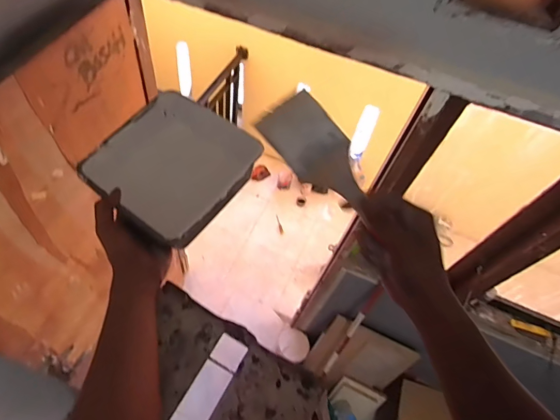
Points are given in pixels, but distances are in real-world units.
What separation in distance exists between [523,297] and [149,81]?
141.0cm

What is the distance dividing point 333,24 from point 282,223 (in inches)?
83.15

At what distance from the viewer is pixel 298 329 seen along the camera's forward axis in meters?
2.179

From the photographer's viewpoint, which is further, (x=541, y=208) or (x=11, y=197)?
(x=541, y=208)

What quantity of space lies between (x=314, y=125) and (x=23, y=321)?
104.3cm

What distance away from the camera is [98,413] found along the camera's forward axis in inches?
14.82

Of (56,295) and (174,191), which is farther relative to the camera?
(56,295)

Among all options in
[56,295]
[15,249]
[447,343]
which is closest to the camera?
[447,343]

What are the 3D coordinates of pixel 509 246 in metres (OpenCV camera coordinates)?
(0.624, 0.100, 1.095)

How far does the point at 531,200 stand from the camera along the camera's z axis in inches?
40.08

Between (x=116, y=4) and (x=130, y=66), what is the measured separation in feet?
0.571

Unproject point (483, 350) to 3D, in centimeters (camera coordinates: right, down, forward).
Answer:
(21.3, 14.9, 41.8)

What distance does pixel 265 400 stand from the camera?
456 mm

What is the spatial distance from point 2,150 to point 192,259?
6.062 feet

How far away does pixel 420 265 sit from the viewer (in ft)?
1.290

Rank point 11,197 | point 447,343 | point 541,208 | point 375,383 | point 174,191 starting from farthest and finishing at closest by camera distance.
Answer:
point 375,383 → point 541,208 → point 11,197 → point 174,191 → point 447,343

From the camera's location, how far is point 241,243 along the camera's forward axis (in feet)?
8.782

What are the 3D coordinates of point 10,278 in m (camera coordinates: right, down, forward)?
(-0.682, 0.173, 0.886)

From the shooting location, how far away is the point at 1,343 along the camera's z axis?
952 millimetres

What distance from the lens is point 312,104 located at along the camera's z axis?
0.421 metres

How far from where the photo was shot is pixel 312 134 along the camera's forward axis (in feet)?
1.372

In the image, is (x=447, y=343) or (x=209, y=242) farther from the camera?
(x=209, y=242)

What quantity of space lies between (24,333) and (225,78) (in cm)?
191.0
